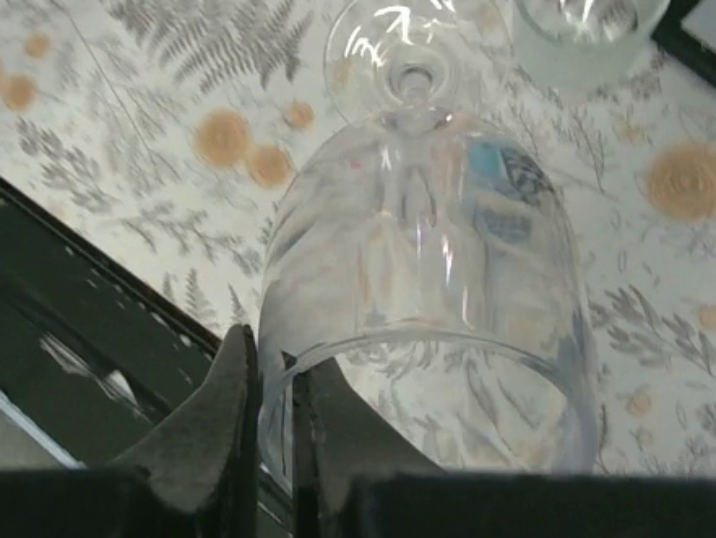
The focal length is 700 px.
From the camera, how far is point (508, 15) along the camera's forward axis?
1.457ft

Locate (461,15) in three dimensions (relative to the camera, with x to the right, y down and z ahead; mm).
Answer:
(64, -161, 450)

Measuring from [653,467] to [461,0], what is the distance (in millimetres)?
301

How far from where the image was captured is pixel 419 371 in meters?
0.163

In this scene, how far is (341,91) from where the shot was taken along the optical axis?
0.461 m

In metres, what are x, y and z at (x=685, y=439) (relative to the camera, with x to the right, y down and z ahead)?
(0.182, 0.095, 0.417)

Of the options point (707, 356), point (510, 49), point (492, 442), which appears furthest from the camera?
point (510, 49)

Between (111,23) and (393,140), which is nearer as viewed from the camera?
(393,140)

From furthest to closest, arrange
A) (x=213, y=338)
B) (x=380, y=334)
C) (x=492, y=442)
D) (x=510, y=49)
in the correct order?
(x=213, y=338) → (x=510, y=49) → (x=492, y=442) → (x=380, y=334)

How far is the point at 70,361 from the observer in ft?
1.599

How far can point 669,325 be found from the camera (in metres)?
0.420

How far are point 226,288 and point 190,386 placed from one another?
71 mm

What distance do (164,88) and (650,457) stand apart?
1.276ft

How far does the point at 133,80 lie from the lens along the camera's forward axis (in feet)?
1.612

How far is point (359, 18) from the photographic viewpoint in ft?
1.515

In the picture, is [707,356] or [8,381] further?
[8,381]

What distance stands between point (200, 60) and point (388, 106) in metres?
0.140

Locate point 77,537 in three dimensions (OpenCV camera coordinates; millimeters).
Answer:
(-13, 12, 31)

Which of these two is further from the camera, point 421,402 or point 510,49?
point 510,49

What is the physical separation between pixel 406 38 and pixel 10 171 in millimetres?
310

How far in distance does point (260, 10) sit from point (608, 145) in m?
0.243

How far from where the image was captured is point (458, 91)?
44.8 centimetres

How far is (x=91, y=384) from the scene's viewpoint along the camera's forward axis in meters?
0.484
